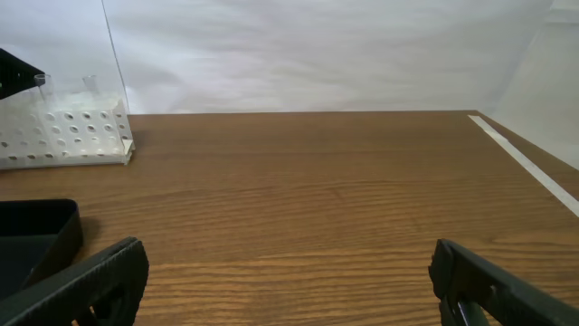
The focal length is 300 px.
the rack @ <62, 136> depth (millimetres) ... 403
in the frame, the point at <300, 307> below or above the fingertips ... below
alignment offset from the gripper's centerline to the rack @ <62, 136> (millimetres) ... left 315 and down 82
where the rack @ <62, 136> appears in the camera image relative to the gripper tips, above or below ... above
